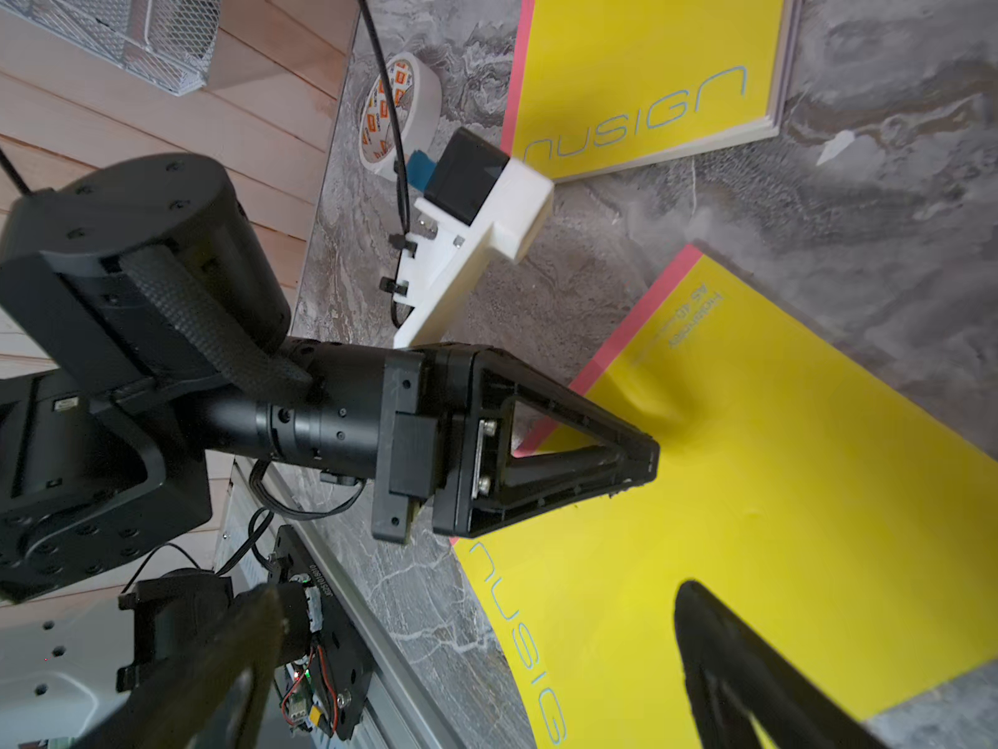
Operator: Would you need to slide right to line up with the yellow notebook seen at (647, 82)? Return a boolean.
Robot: true
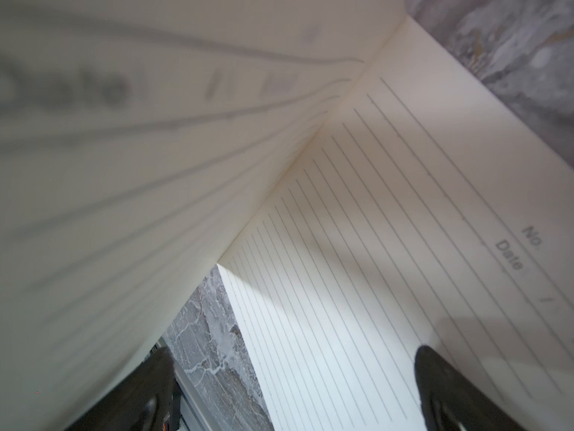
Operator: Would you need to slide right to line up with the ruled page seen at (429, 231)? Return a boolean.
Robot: true
